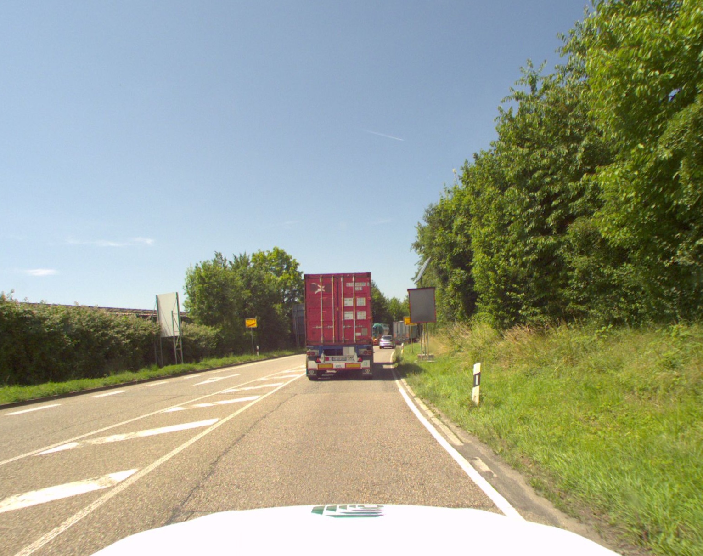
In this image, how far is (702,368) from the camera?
21.1 feet

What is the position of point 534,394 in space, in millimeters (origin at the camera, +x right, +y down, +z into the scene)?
(3885, 2456, 9353)

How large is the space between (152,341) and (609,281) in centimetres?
2087

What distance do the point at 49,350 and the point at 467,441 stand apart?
15671mm

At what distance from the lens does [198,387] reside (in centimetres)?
1405

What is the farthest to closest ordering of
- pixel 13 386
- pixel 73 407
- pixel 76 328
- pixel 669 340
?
1. pixel 76 328
2. pixel 13 386
3. pixel 73 407
4. pixel 669 340

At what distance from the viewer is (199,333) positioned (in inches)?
1147

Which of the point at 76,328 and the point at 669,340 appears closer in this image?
the point at 669,340

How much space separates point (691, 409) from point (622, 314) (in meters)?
5.10

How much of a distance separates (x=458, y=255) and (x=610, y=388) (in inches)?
692

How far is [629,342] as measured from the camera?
9.19 metres

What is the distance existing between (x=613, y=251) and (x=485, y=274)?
18.7 ft

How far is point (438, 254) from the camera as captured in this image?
27171 millimetres

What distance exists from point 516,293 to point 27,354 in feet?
55.7

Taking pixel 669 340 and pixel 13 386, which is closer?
pixel 669 340

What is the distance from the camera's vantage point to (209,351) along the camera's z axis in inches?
1167

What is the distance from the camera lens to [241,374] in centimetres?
1922

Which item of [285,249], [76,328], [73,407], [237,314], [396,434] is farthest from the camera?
[285,249]

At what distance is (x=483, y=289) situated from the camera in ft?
55.1

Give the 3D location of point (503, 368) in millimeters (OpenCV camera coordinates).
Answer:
(4713, 2794, 13719)

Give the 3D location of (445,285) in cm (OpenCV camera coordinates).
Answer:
(554, 51, 2697)

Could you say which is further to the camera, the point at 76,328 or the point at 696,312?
the point at 76,328

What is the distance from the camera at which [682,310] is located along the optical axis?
8302 mm
